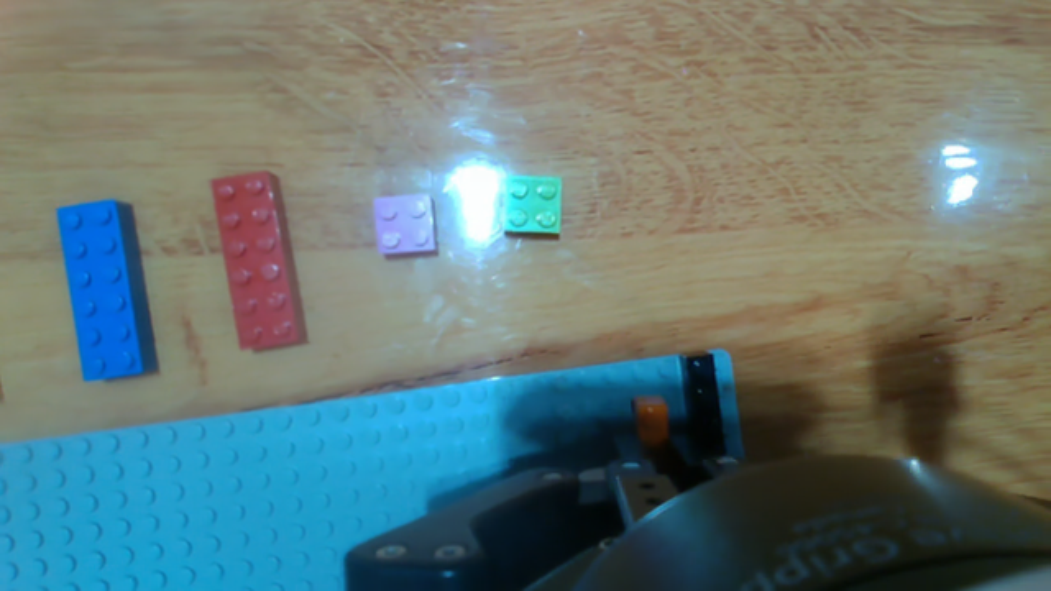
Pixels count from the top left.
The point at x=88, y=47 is 0.0 in above the table.
